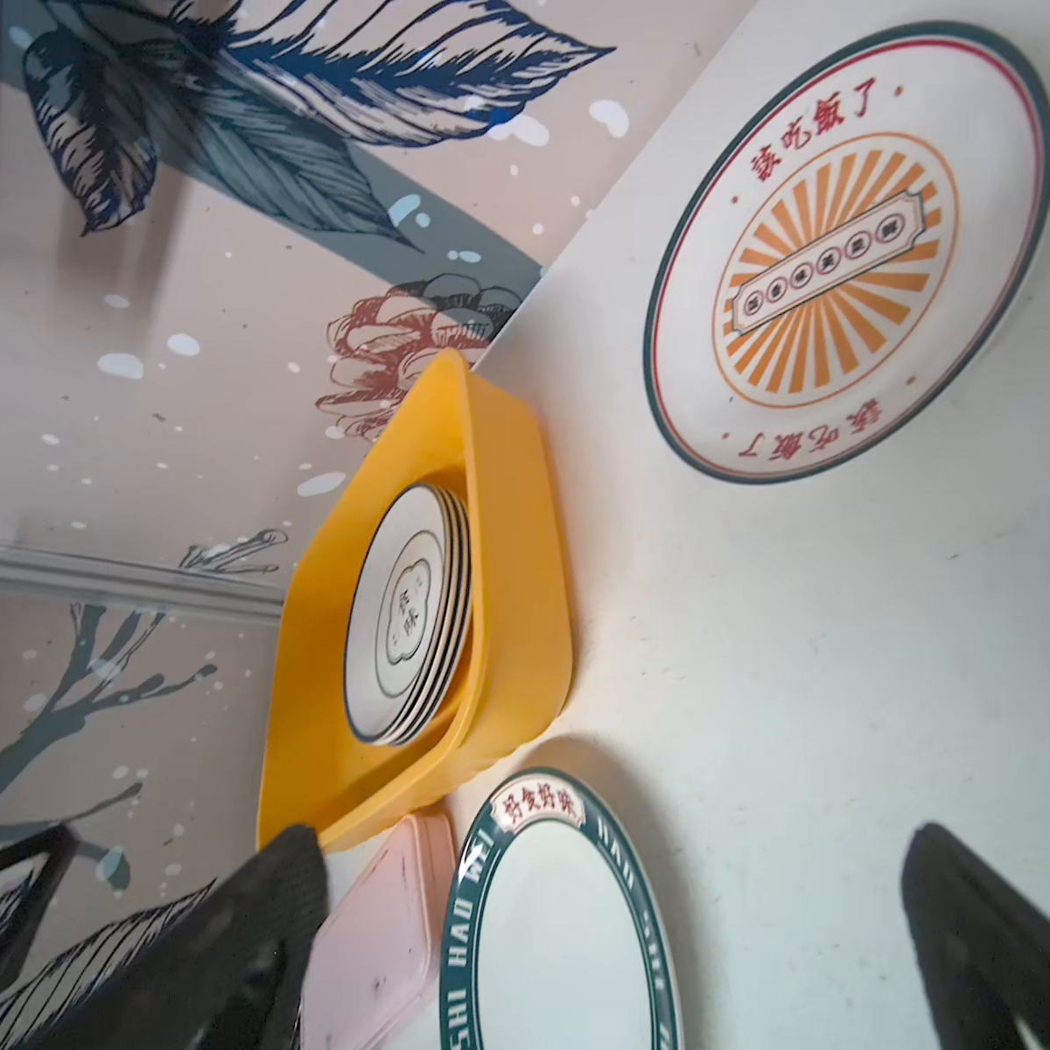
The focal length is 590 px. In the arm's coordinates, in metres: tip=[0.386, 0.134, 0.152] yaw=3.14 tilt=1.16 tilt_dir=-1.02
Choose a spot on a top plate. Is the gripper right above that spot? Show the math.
Top plate: pixel (853, 242)
Going straight down, the gripper lands at: (960, 828)
Gap right in the picture ≈ 0.013 m, ignoring height (the point only appears left of the landing spot because of the viewpoint)
Gap up in the picture ≈ 0.203 m
Picture right, in the arm's axes = (cos(yaw), sin(yaw)) = (cos(3.14), sin(3.14)) = (-1.000, 0.002)
Picture up, in the arm's axes = (-sin(yaw), cos(yaw)) = (-0.002, -1.000)
Move = gap right * picture right + gap up * picture up = 0.013 * (-1.000, 0.002) + 0.203 * (-0.002, -1.000) = (-0.013, -0.203) m
Target = tip + move = (0.386, 0.134) + (-0.013, -0.203) = (0.373, -0.069) m
Length of the move = sqrt((-0.013)^2 + (-0.203)^2) = 0.203 m
Lined up (within 0.02 m)? 0.203 >= 0.02, so no
